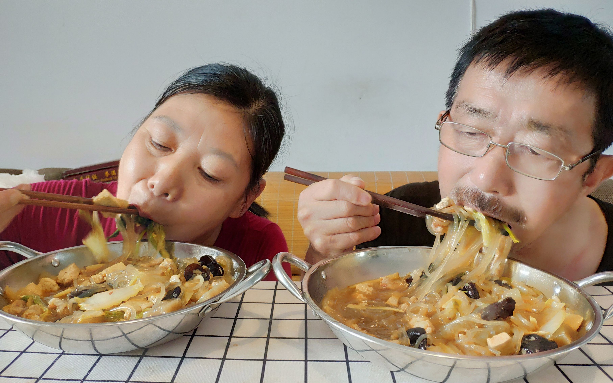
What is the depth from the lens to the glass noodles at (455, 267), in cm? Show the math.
Edges: (329, 315), (583, 316)
Real size across the view ≈ 18.9 cm
Size in the image = √((583 − 329)² + (316 − 315)²) = 254 px
Focal length ≈ 450 px
Distance from the camera = focal length × real size ÷ size in the image = 450 × 18.9 ÷ 254 = 33.5 cm
